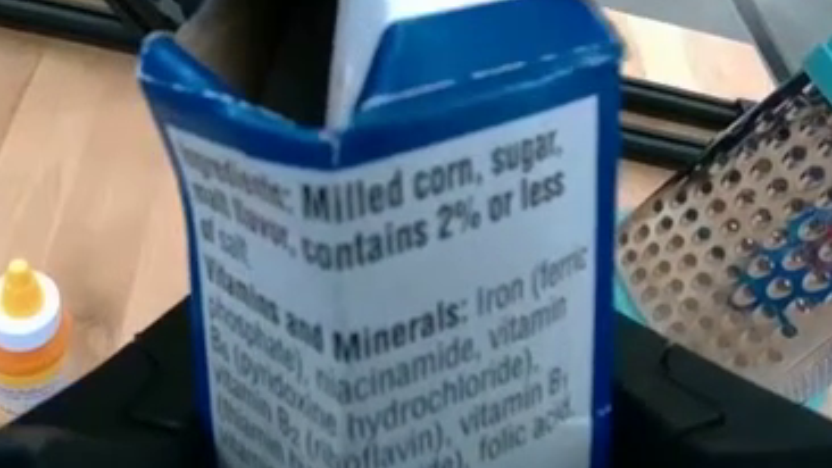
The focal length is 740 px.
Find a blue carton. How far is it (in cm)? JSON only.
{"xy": [401, 232], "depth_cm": 5.0}
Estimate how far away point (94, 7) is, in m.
0.504
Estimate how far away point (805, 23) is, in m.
2.516
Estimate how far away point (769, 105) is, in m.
0.375
